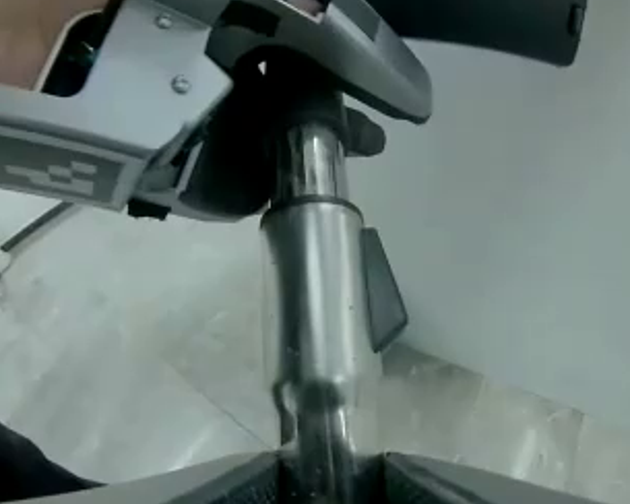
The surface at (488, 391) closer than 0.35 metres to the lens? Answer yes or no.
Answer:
no
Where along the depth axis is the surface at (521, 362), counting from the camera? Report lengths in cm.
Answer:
42.3
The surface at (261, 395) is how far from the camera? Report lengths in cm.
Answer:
61.0
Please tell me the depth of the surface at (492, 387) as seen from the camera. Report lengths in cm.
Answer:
46.5
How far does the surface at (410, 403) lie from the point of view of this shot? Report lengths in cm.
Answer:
48.7
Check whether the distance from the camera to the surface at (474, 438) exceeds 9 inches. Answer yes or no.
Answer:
yes
